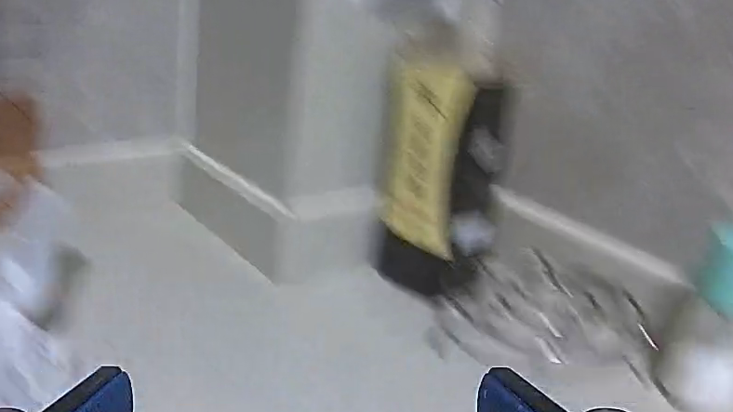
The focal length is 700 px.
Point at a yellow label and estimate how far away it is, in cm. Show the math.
Position in the image: (432, 93)
Edge pixels: (421, 248), (436, 61)
Apparent size = √((436 − 421)² + (248 − 61)²) = 188 px
Physical size ≈ 13.9 cm
Distance = focal length × physical size / apparent size = 700 × 13.9 / 188 = 51.8 cm
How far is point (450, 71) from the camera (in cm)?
47.3
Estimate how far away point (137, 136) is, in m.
0.648
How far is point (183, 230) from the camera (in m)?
0.619
